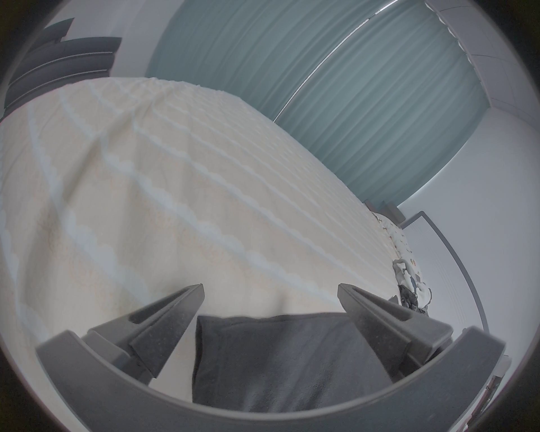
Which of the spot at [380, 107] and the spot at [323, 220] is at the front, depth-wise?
The spot at [323, 220], it seems.
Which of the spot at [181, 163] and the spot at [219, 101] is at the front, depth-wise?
The spot at [181, 163], it seems.
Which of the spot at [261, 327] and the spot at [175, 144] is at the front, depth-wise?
The spot at [261, 327], it seems.
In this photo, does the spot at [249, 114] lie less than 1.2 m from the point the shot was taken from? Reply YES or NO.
YES
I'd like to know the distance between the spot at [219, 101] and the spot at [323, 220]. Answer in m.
I'd say 0.603 m.
